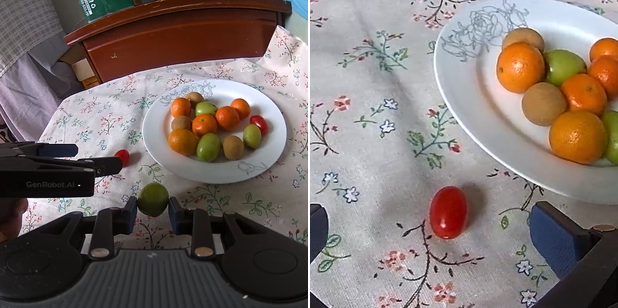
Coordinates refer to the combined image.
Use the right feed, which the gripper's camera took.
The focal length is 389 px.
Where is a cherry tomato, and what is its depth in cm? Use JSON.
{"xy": [448, 212], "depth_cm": 18.8}
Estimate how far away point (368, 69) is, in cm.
25.9
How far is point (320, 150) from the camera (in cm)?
21.7
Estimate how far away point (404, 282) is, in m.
0.172
